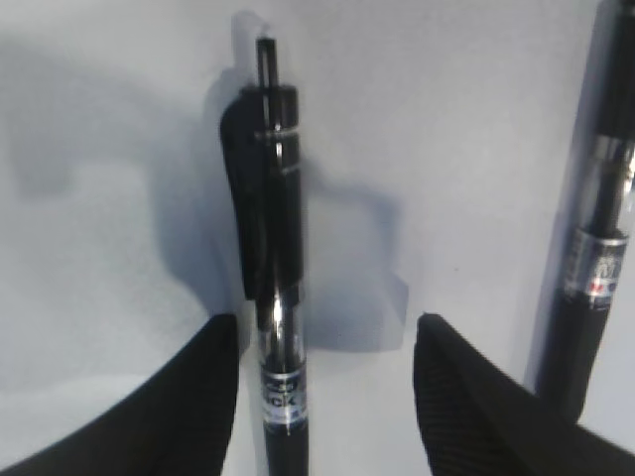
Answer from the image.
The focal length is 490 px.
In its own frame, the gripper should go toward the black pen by 1.2 cm to the left and 2.0 cm up.
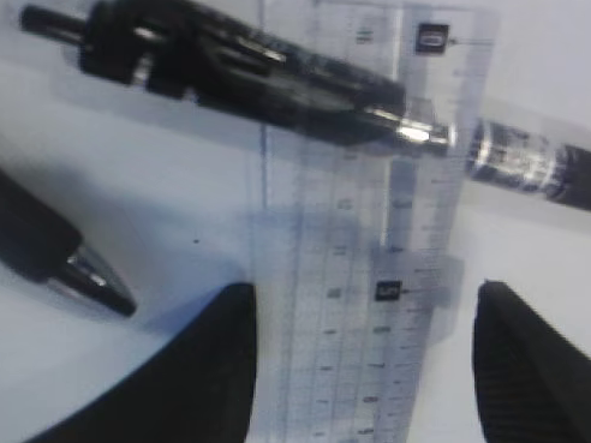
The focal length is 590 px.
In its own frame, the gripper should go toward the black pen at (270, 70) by 1.5 cm to the left and 5.4 cm up.
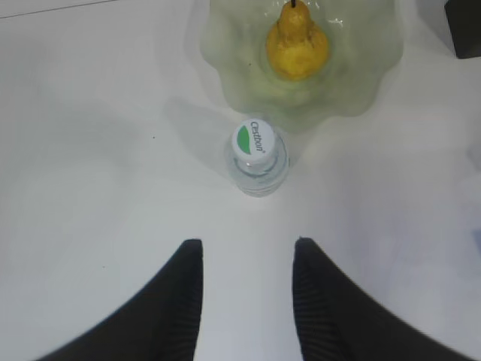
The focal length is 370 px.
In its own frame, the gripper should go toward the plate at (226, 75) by 2.1 cm to the left and 1.9 cm up.
